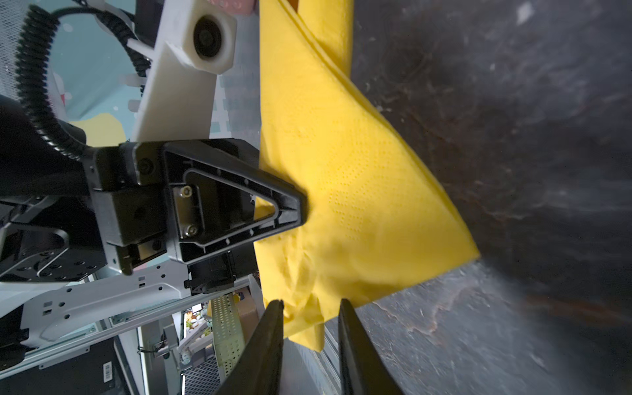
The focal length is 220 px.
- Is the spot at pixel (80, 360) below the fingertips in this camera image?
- yes
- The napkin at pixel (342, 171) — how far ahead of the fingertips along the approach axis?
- approx. 2.5 centimetres
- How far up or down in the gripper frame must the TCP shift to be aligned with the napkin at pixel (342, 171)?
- up by 5.2 centimetres
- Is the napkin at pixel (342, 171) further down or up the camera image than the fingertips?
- up
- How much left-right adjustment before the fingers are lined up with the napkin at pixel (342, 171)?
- right by 1.5 centimetres
